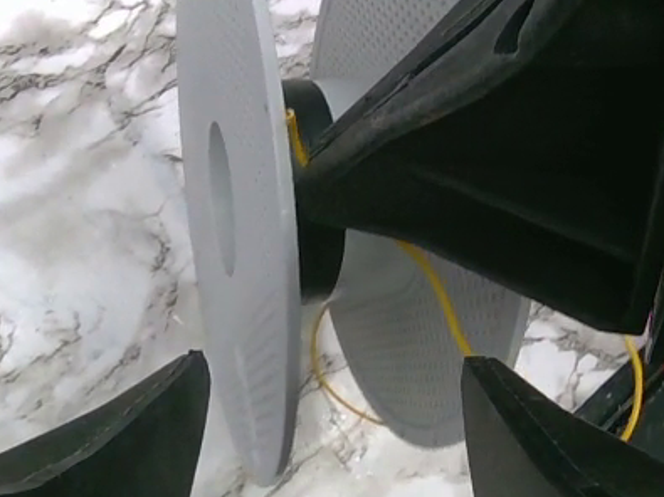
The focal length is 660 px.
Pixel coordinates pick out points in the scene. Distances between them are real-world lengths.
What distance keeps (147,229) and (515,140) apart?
246mm

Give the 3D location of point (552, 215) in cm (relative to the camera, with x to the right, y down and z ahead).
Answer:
(3.9, -0.6, 11.4)

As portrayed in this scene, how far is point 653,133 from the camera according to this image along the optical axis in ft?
0.333

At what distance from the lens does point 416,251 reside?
0.232m

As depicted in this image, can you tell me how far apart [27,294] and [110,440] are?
9.29 inches

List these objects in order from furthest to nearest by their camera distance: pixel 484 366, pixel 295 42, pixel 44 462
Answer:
pixel 295 42 → pixel 484 366 → pixel 44 462

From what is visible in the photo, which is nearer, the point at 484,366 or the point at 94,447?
the point at 94,447

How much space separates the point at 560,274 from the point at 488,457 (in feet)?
0.127

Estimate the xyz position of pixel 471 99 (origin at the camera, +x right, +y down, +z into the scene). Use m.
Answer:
(0.021, -0.023, 0.101)

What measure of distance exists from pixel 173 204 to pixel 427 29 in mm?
170

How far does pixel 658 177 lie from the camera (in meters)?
0.089

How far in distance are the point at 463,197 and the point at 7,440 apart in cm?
24.7

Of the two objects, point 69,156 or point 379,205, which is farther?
point 69,156

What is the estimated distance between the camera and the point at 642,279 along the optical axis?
10.8cm

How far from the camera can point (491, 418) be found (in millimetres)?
119

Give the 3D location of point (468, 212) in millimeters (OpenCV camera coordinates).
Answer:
(28, -7, 137)

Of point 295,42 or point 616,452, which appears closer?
point 616,452

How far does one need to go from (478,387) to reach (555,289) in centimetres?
2.5

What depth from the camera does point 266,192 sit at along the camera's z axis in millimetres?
166

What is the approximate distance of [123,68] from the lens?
0.340m

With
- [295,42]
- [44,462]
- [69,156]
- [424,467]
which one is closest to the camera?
[44,462]

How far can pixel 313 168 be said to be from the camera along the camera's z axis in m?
0.149

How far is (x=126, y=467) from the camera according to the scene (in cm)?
9.7
